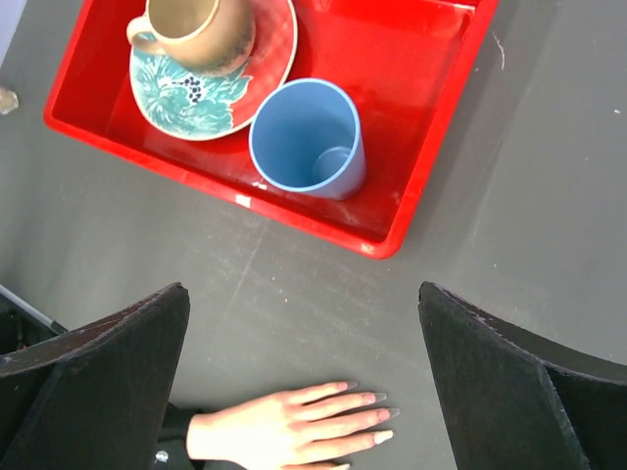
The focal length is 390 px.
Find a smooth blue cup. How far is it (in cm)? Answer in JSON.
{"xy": [306, 137], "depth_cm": 36.8}
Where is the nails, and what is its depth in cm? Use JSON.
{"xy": [381, 416], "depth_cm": 37.4}
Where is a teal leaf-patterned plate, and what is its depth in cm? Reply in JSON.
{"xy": [171, 93], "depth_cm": 46.1}
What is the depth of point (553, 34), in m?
0.365
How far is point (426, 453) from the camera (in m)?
0.370
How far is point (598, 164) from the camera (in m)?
0.347
